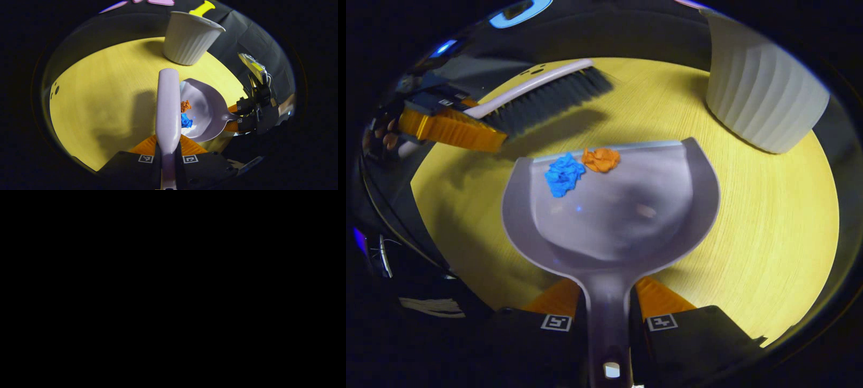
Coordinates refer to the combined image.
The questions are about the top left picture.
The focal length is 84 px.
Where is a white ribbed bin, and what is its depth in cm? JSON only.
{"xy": [188, 39], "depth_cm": 20.5}
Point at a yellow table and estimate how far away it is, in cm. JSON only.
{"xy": [105, 100], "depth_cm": 19.6}
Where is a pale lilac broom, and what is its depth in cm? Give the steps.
Position in the image: (168, 111)
Endpoints: (155, 129), (181, 129)
Apparent size = 181 - 155 = 26 px
Real size ≈ 3.4 cm
Distance from the camera = focal length × real size / apparent size = 84 × 3.4 / 26 = 11.0 cm
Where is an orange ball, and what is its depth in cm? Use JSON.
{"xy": [185, 105], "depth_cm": 23.3}
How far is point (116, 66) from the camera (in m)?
0.262
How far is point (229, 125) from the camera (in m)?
0.190
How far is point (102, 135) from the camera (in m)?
0.156
